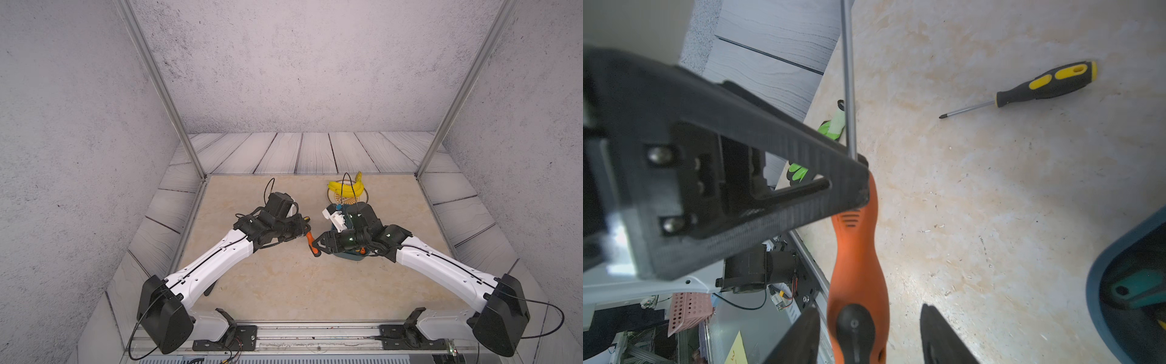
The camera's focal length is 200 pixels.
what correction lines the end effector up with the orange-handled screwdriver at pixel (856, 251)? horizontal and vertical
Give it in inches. Left: 0.3 in / up: 0.9 in.
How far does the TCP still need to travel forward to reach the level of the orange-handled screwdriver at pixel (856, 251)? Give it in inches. About 0.4 in.
